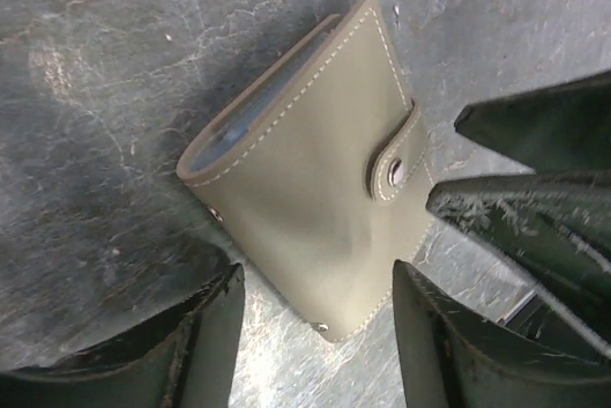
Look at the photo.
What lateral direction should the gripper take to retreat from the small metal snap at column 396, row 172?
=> Left.
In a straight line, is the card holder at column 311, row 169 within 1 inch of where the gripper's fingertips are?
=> Nope.
